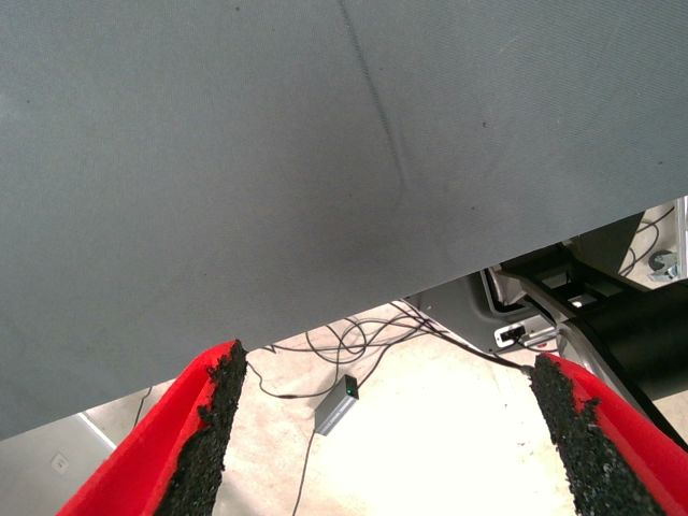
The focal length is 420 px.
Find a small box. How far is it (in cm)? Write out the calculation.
Position in the image: (334, 405)
Opposite edges: (325, 397), (345, 414)
Apparent size = √((345 − 325)² + (414 − 397)²) = 26 px
Actual size ≈ 8.0 cm
Distance from the camera = focal length × actual size / apparent size = 420 × 8.0 / 26 = 129.2 cm
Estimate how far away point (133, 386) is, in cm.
26.3
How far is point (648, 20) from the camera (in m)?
0.198
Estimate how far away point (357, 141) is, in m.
0.211
